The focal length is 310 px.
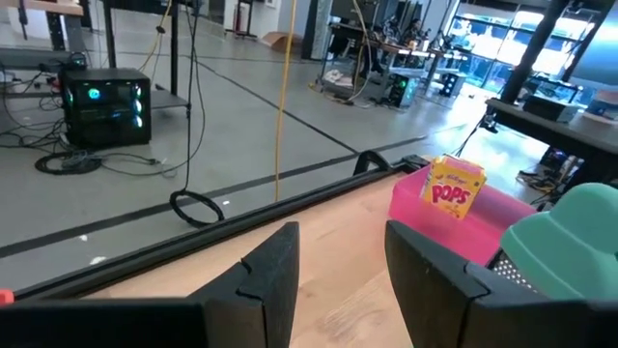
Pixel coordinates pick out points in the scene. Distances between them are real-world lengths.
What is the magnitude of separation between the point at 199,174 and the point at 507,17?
490.2cm

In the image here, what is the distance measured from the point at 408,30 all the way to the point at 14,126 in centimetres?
460.6

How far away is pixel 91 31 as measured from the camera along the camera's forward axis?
4.02 m

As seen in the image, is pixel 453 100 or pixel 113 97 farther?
pixel 453 100

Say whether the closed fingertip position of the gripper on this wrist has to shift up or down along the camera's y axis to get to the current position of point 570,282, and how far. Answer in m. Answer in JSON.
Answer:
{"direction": "down", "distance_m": 0.042}

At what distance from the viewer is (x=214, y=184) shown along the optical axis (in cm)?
200.1

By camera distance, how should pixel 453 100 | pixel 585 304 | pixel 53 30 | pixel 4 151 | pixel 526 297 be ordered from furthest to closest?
1. pixel 453 100
2. pixel 53 30
3. pixel 4 151
4. pixel 526 297
5. pixel 585 304

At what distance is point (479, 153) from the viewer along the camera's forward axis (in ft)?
11.53

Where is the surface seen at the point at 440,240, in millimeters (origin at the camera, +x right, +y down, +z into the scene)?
(208, 101, 501)

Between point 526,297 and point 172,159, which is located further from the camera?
point 172,159

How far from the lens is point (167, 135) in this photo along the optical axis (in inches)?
96.10

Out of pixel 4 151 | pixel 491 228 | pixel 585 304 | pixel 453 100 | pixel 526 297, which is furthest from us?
pixel 453 100

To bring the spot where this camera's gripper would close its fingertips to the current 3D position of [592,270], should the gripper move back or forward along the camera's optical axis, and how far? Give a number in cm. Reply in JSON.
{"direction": "forward", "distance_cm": 6.3}

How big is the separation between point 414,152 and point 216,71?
9.705 feet

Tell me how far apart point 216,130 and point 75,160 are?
1.09 metres

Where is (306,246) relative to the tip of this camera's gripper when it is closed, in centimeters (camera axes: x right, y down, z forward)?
(-1.7, 7.8, 33.6)

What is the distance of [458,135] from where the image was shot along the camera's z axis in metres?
4.04

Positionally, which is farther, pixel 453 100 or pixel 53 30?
pixel 453 100

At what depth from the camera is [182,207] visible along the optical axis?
1.70 meters

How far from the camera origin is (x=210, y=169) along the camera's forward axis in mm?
2141

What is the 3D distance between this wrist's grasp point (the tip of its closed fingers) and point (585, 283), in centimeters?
16.3

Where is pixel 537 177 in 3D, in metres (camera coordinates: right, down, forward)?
(2.300, -0.001, 3.154)

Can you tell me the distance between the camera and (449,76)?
5207 millimetres

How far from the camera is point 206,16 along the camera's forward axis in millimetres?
6769

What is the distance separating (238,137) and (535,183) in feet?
9.45

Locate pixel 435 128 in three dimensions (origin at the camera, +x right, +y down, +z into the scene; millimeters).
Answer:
(1655, -657, 4149)

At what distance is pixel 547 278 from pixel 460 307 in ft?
0.58
